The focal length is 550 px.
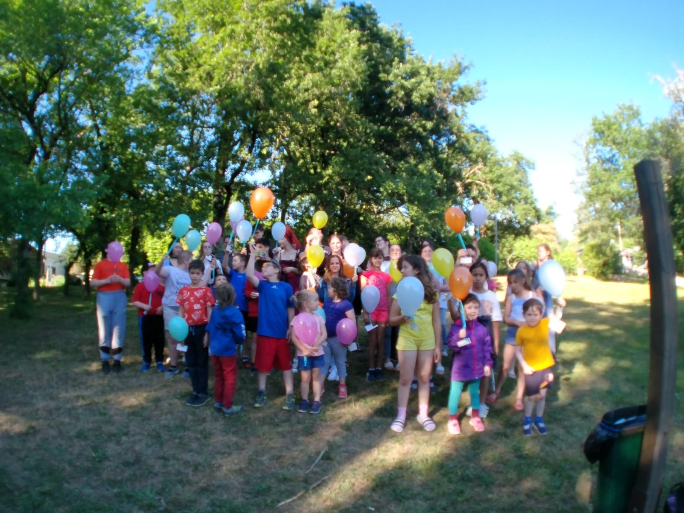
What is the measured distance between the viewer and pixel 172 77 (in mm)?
15223

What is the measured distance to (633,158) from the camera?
40.9 m

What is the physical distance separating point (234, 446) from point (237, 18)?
13.6 m

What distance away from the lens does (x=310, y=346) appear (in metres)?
5.98

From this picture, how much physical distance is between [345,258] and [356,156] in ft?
40.1

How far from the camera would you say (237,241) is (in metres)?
9.88

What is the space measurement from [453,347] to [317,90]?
534 inches

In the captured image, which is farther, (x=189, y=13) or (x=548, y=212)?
(x=548, y=212)

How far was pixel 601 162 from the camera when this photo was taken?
4609 centimetres

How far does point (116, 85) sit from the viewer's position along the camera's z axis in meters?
13.4

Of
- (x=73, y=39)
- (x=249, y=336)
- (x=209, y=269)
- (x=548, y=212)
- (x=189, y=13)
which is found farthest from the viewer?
(x=548, y=212)

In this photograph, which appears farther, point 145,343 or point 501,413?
point 145,343

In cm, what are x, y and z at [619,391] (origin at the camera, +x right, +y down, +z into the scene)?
(358, 174, 709)

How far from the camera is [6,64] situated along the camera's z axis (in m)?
11.4

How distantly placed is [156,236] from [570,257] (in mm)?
24155

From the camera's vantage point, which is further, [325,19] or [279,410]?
[325,19]

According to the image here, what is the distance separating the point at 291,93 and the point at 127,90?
459 cm

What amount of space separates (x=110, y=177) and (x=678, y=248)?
1363cm

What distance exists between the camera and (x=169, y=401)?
639 cm

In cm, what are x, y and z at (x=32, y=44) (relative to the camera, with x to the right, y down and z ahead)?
(-620, -423, 1102)

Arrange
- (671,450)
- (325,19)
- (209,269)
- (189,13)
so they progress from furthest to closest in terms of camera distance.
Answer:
(325,19) → (189,13) → (209,269) → (671,450)

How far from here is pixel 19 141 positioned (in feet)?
32.1

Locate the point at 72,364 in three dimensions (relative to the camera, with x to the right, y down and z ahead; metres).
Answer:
(-3.94, 1.58, 7.97)
